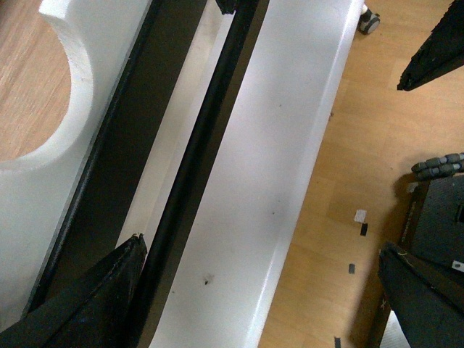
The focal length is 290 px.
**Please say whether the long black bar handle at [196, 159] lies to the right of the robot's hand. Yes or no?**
no

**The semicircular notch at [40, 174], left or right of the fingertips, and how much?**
6.4 centimeters to the left

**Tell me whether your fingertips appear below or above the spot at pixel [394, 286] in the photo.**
above

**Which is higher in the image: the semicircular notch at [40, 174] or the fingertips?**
the semicircular notch at [40, 174]

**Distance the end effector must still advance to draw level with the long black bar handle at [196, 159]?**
0.7 centimeters

